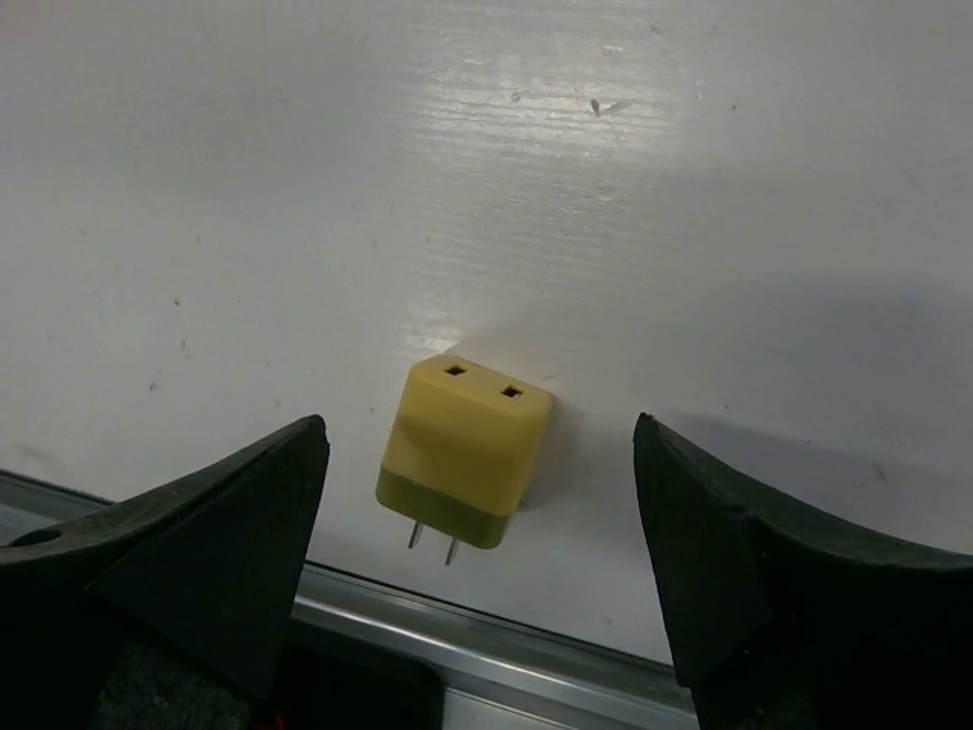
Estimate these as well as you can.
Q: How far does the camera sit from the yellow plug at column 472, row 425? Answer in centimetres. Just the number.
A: 16.0
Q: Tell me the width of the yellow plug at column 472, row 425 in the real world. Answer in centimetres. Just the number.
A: 4.0
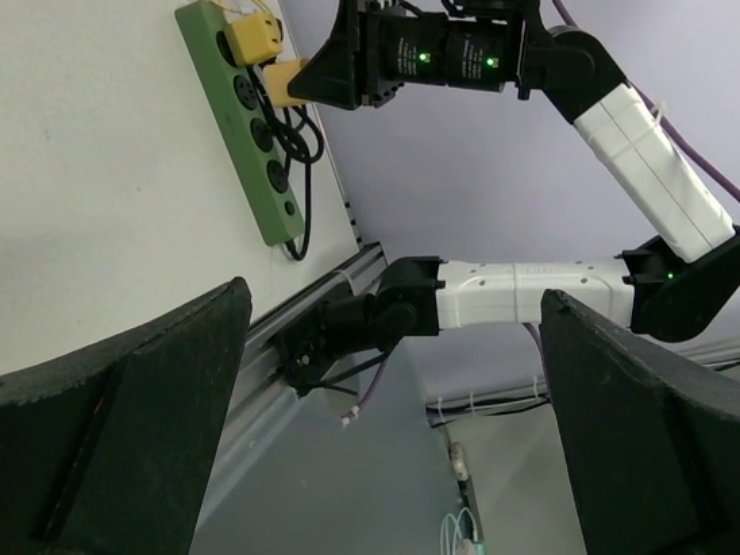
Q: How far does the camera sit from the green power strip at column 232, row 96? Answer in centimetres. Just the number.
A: 51.4
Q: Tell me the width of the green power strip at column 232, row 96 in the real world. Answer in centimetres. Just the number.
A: 4.5
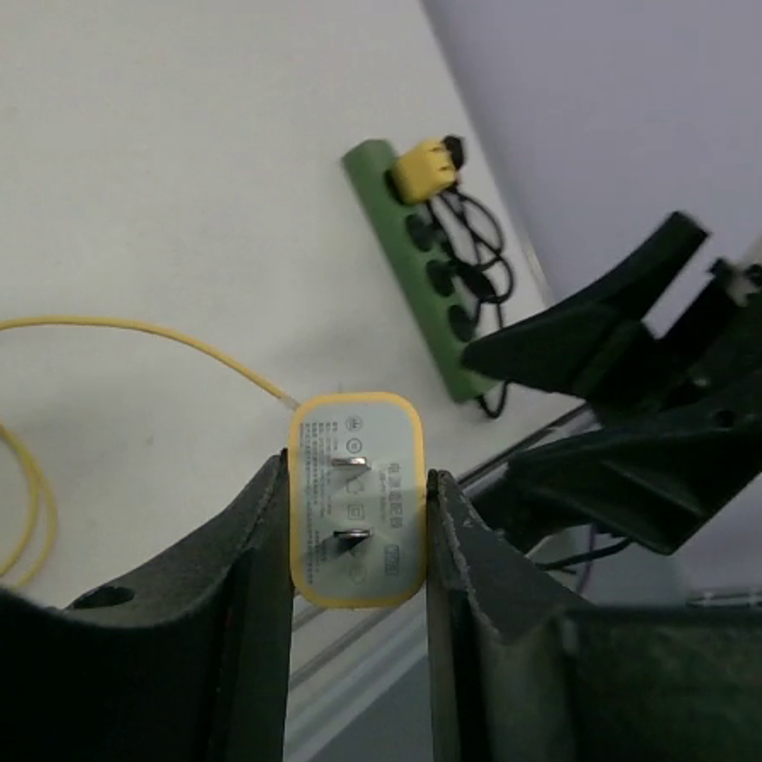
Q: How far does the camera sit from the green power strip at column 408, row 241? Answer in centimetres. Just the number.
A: 58.9
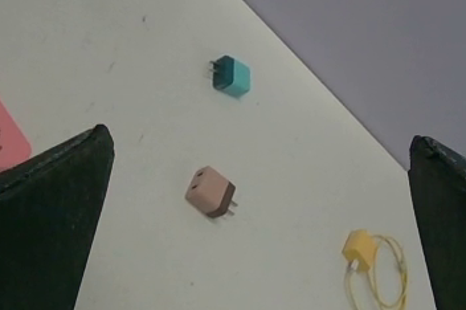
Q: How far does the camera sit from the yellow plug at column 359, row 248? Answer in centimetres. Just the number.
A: 73.4
